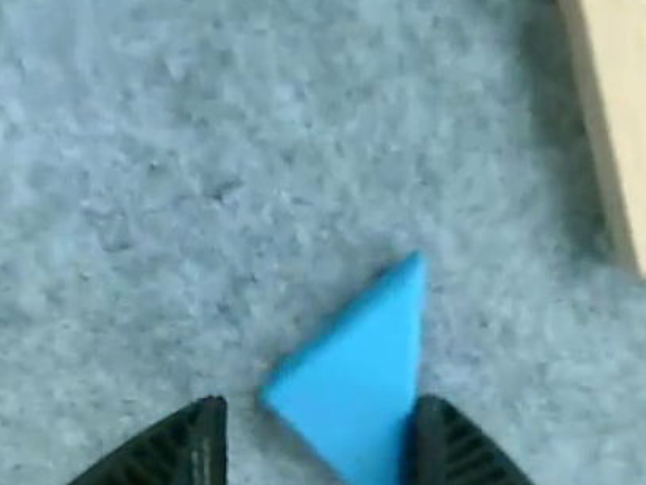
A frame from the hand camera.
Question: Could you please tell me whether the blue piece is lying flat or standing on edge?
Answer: The blue piece appears to be lying flat on the grey surface.

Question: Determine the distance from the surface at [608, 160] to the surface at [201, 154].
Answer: Roughly 59mm.

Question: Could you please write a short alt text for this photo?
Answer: A blue triangular piece lies on a mottled grey surface near dark gripper fingers, with a pale wood-coloured edge at the upper right.

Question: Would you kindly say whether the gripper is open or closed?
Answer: It is open.

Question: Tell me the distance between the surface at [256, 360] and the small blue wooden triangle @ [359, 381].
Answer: Roughly 18mm.

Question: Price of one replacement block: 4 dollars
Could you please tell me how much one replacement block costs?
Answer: One replacement block costs 4 dollars.

